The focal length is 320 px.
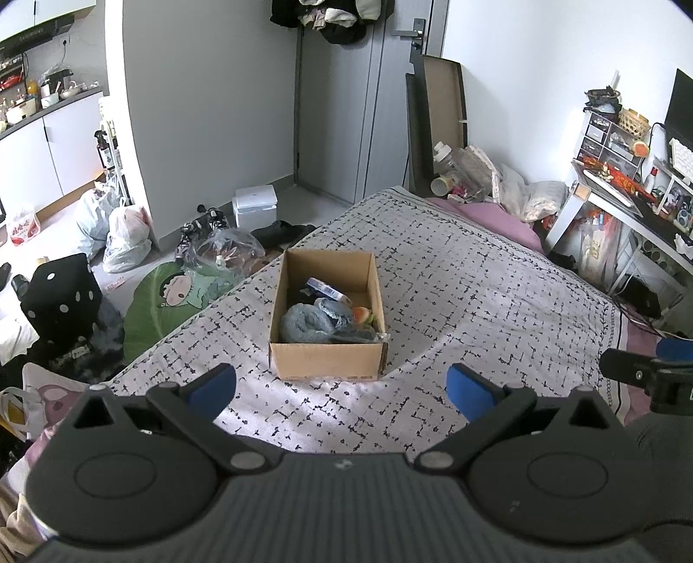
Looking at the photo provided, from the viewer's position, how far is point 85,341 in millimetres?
931

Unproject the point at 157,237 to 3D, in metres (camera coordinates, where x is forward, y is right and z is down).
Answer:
(1.317, -0.861, -0.246)

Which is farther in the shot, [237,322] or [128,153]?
[128,153]

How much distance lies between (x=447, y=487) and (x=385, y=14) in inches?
60.22

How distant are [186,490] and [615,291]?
1.31m

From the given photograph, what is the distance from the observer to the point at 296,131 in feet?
5.48

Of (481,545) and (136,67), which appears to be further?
(136,67)

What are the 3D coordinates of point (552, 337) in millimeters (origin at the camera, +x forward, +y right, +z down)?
(529, 410, 93)

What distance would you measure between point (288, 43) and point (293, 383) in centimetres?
161.7

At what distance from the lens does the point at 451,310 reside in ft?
1.93

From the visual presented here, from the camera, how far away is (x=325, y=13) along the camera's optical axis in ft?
3.10

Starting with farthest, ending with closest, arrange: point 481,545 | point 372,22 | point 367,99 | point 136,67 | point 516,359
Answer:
point 367,99
point 372,22
point 136,67
point 516,359
point 481,545

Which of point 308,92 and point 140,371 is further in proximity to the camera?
point 308,92

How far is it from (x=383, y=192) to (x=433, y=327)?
48.2 centimetres

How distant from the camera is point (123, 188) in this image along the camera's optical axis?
4.048 ft

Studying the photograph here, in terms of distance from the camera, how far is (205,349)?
1.595ft

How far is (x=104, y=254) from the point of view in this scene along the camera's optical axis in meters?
1.23

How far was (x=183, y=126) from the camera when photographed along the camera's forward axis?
1.13 m

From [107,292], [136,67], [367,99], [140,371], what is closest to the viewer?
[140,371]

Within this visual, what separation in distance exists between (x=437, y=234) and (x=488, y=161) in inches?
13.52

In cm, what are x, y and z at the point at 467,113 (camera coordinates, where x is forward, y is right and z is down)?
(107.6, 49.8, -70.2)

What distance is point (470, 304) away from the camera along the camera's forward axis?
0.60m

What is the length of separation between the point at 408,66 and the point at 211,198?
1114mm
